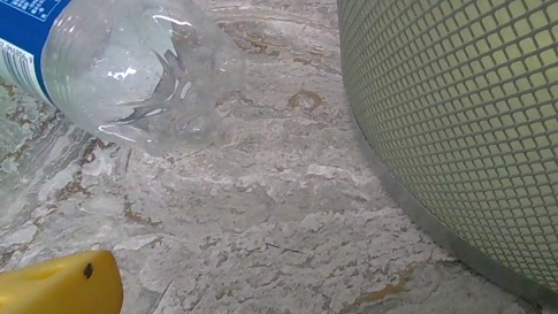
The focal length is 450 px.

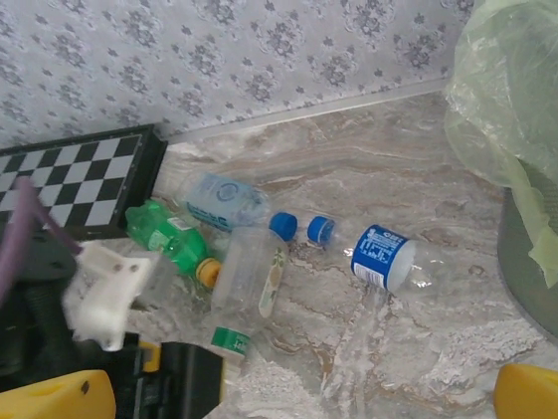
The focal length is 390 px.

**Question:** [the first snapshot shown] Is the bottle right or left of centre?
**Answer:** left

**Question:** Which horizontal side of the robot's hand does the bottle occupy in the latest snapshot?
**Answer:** right

